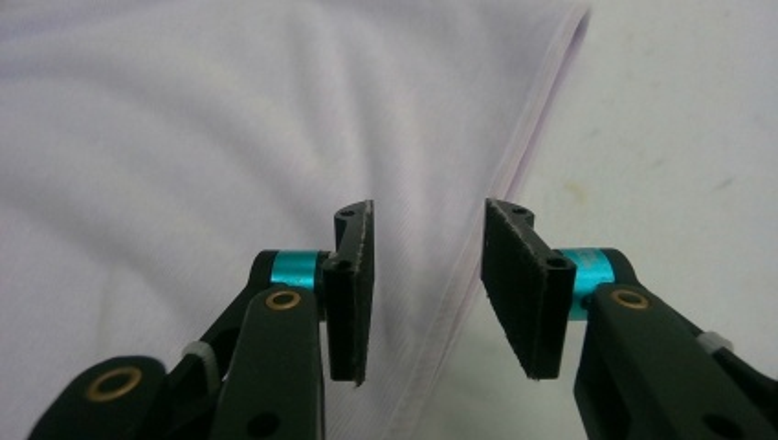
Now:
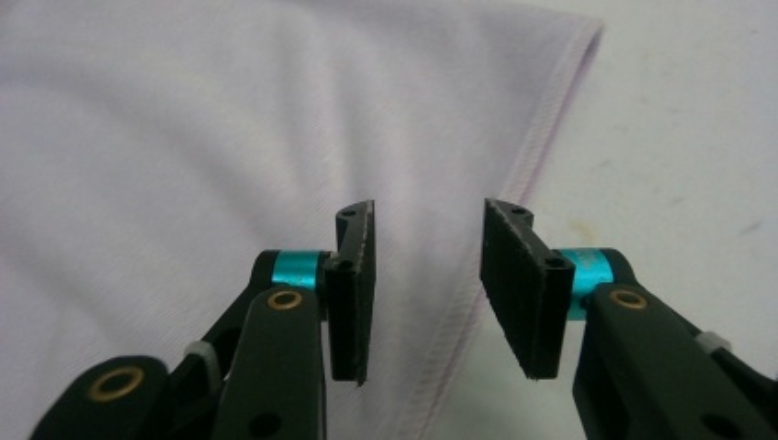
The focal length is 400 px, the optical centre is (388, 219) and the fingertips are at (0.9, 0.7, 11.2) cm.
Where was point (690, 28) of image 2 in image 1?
[670, 11]
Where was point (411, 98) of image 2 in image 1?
[417, 79]
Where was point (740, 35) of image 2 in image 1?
[716, 17]
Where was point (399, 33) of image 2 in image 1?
[402, 21]
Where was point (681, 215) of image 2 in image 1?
[663, 174]
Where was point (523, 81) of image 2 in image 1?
[518, 60]
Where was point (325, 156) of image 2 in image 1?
[340, 131]
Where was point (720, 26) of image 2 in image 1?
[697, 9]
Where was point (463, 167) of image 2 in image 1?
[466, 139]
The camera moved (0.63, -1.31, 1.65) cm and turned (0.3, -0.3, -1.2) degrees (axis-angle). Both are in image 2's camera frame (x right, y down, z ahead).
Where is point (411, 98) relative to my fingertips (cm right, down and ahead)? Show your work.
Same point in image 1: (417, 79)
Lens distortion: small
Without the rotation = (417, 79) rotated by (-0.3, 0.3, 1.2) degrees = (422, 82)
Disparity in y = 82 - 98 = -16 px
Pixels from centre = 82 - 219 = -137 px
Depth = (focal length * move down - pixels from centre * move ahead) / disparity = (400 * (-1.31) - (-137) * 1.65) / (-16) = (-524 - (-226.05)) / (-16) = -297.95 / (-16) = 18.6 cm
Right of the camera = (x - centre x) * depth / focal length = (411 - 388) * 18.6 / 400 = 1.1 cm
Down from the camera = (y - centre y) * depth / focal length = (98 - 219) * 18.6 / 400 = -5.6 cm
Offset = (right, down, depth) - fingertips = (1.1, -5.6, 18.6) - (0.9, 0.7, 11.2) = (0.2, -6.3, 7.4) cm
Between the fingers? no
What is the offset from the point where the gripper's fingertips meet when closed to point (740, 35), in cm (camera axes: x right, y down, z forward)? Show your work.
Same point in image 1: (716, 17)
Lens distortion: small
Without the rotation = (716, 17) rotated by (-0.3, 0.3, 1.2) degrees = (723, 26)
Disparity in x = 723 - 740 = -17 px
Pixels from centre = 723 - 388 = 335 px
Depth = (focal length * move right - pixels from centre * move ahead) / disparity = (400 * 0.63 - 335 * 1.65) / (-17) = (252 - 552.75) / (-17) = -300.75 / (-17) = 17.7 cm
Right of the camera = (x - centre x) * depth / focal length = (740 - 388) * 17.7 / 400 = 15.6 cm
Down from the camera = (y - centre y) * depth / focal length = (35 - 219) * 17.7 / 400 = -8.1 cm
Offset = (right, down, depth) - fingertips = (15.6, -8.1, 17.7) - (0.9, 0.7, 11.2) = (14.7, -8.8, 6.5) cm
Between the fingers? no
